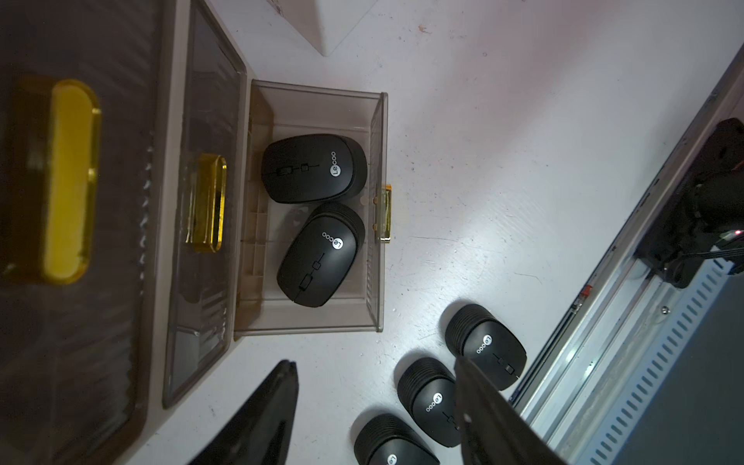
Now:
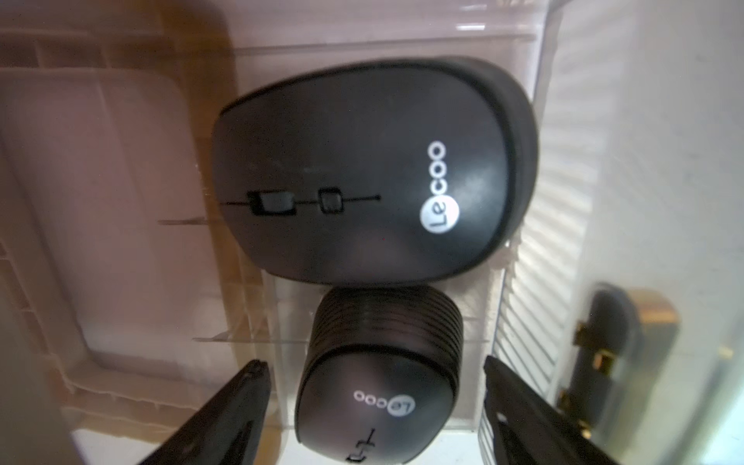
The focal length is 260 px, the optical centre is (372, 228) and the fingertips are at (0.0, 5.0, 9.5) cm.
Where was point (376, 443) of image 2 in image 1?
[321, 262]
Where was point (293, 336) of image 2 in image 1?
[278, 238]
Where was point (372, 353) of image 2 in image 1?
[328, 217]
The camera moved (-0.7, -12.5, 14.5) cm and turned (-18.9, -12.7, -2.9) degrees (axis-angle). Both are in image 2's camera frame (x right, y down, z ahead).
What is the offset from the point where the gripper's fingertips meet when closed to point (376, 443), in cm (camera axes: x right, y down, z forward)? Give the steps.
Same point in image 1: (321, 262)
Lens distortion: small
Without the rotation = (321, 262) rotated by (18.9, 12.7, 2.9) degrees = (380, 174)
Shift in y = 174 - 443 = -269 px
Pixels from centre = 174 - 228 = -54 px
Depth = (focal length * move down - pixels from centre * move ahead) / shift = (260 * (-12.5) - (-54) * 14.5) / (-269) = (-3250 - (-783)) / (-269) = -2467 / (-269) = 9.2 cm
Right of the camera ≈ 0.1 cm
Down from the camera ≈ 7.1 cm
From the fingertips = (right, down, depth) - fingertips = (0.1, 7.1, 9.2) - (0.0, 5.0, 9.5) = (0.1, 2.1, -0.3) cm
If I closed now, would that point be between the fingertips? maybe
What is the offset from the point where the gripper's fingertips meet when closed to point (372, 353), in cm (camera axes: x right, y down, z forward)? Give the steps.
Same point in image 1: (328, 217)
Lens distortion: small
Without the rotation = (328, 217) rotated by (18.9, 12.7, 2.9) degrees = (388, 126)
Shift in y = 126 - 353 = -227 px
Pixels from centre = 126 - 228 = -102 px
Depth = (focal length * move down - pixels from centre * move ahead) / shift = (260 * (-12.5) - (-102) * 14.5) / (-227) = (-3250 - (-1479)) / (-227) = -1771 / (-227) = 7.8 cm
Right of the camera ≈ 0.0 cm
Down from the camera ≈ 3.5 cm
From the fingertips = (right, down, depth) - fingertips = (0.0, 3.5, 7.8) - (0.0, 5.0, 9.5) = (0.0, -1.5, -1.7) cm
If I closed now, would that point be between the fingertips? no
